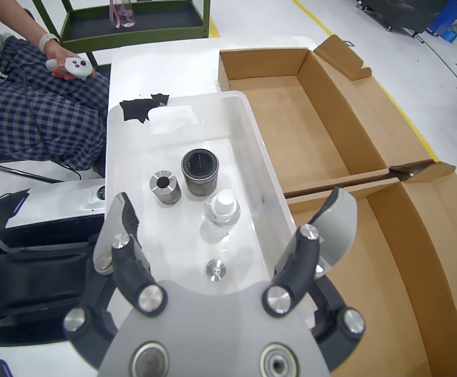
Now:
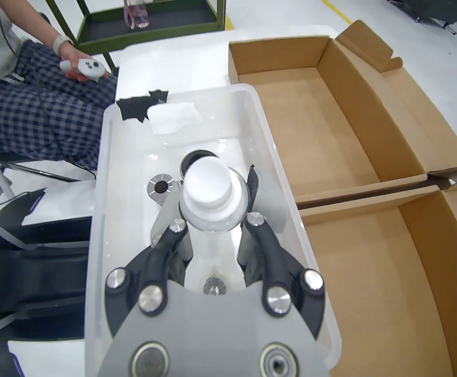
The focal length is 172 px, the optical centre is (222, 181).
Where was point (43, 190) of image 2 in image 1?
[27, 191]
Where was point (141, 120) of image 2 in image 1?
[142, 121]
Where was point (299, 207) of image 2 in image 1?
[286, 199]
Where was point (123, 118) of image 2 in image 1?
[125, 119]
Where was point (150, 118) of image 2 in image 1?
[150, 119]
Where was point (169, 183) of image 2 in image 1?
[170, 178]
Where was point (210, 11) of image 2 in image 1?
[196, 15]
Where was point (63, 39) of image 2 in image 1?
[49, 37]
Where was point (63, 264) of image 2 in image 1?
[50, 267]
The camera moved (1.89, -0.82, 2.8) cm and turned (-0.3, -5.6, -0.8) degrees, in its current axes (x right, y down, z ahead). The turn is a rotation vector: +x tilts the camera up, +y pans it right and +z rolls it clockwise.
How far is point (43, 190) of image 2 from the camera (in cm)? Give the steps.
Same point in image 1: (27, 191)
Lens distortion: too large to triangulate
Depth by eye ≈ 53.5 cm
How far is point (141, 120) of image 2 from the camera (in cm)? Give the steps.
Same point in image 1: (142, 121)
Lens distortion: small
Corrected for the turn = (142, 121) rotated by (0.3, 5.6, 0.8) degrees = (162, 121)
Parallax in x = 162 - 141 = 21 px
Pixels from centre = 162 - 222 = -60 px
Depth = (focal length · move right - pixels from centre · move ahead) / parallax = (172 · 1.89 - (-60) · 2.8) / 21 = (325.08 - (-168)) / 21 = 493.08 / 21 = 23.5 cm
